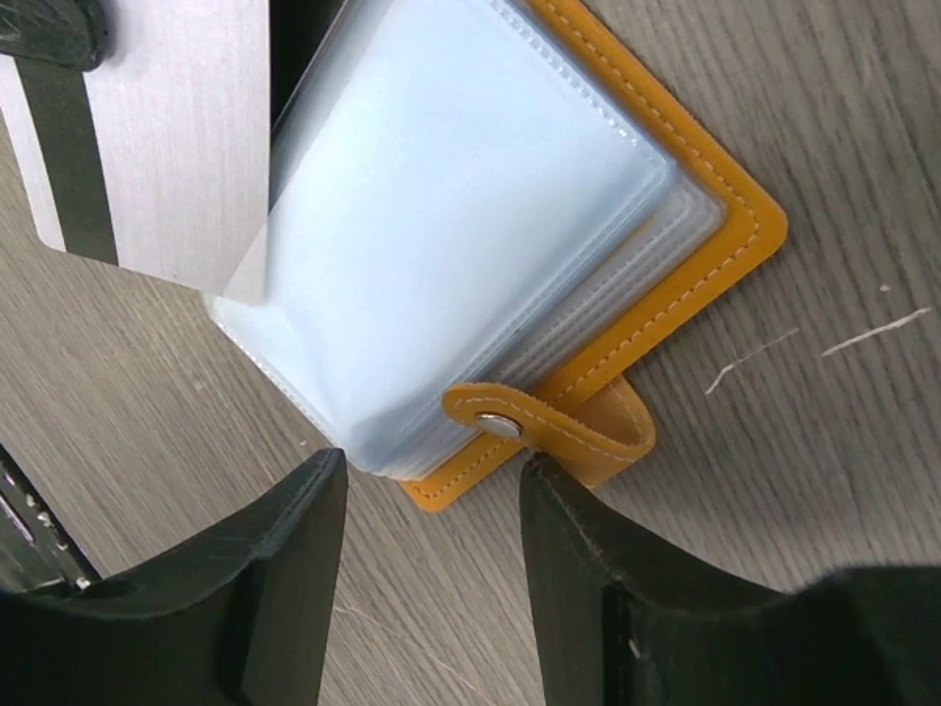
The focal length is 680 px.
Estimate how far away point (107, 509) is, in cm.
23.7
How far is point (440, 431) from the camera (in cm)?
14.5
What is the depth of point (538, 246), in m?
0.118
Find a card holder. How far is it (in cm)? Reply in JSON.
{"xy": [507, 194], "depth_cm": 11.6}
